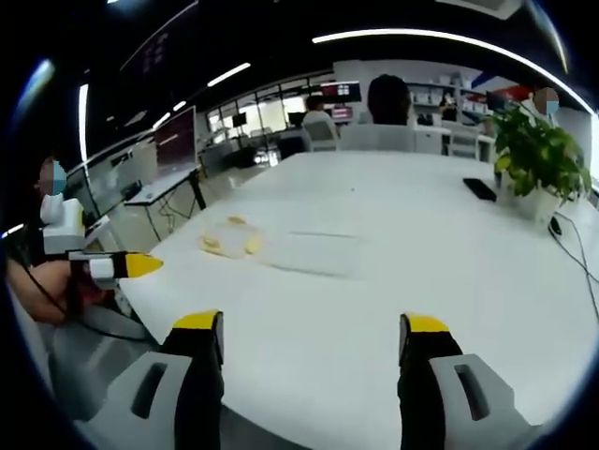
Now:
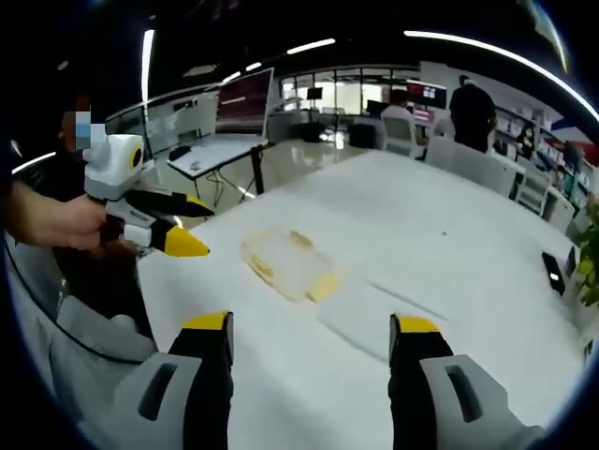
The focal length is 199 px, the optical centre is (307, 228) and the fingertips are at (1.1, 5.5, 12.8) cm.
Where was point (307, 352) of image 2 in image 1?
[252, 283]
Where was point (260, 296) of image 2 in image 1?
[213, 263]
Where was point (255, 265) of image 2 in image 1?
[206, 244]
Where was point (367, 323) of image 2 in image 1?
[295, 255]
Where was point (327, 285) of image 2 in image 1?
[260, 242]
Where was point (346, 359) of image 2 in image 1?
[282, 279]
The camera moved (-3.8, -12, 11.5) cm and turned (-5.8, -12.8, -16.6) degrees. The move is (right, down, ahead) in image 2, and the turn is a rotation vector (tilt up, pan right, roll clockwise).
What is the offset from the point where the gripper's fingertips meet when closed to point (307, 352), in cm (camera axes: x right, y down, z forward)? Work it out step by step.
In image 1: (252, 283)
Lens distortion: too large to triangulate
Estimated depth ~ 21.9 cm
Right of the camera ~ 0.0 cm
Down from the camera ~ 16.0 cm
Offset = (right, down, depth) - fingertips = (0.0, 16.0, 21.9) - (1.1, 5.5, 12.8) = (-1.1, 10.5, 9.1) cm
Between the fingers? no
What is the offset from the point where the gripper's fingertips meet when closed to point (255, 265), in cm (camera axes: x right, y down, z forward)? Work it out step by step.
In image 1: (206, 244)
Lens distortion: small
Corrected for the turn = (206, 244) rotated by (5.8, 12.8, 16.6) degrees = (259, 202)
Shift in y = 202 - 265 = -63 px
Pixels from centre = 202 - 228 = -26 px
Depth = (focal length * move down - pixels from centre * move ahead) / shift = (199 * (-12) - (-26) * 11.5) / (-63) = (-2388 - (-299)) / (-63) = -2089 / (-63) = 33.2 cm
Right of the camera ~ -8.9 cm
Down from the camera ~ 6.5 cm
Offset = (right, down, depth) - fingertips = (-8.9, 6.5, 33.2) - (1.1, 5.5, 12.8) = (-10.0, 1.0, 20.4) cm
Between the fingers? no
